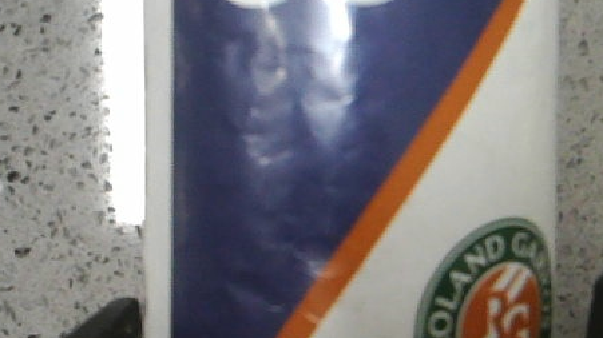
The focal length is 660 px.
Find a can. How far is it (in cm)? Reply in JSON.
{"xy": [345, 120], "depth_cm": 7.4}
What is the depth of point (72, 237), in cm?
15.2
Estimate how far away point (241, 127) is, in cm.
7.5
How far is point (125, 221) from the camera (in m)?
0.15
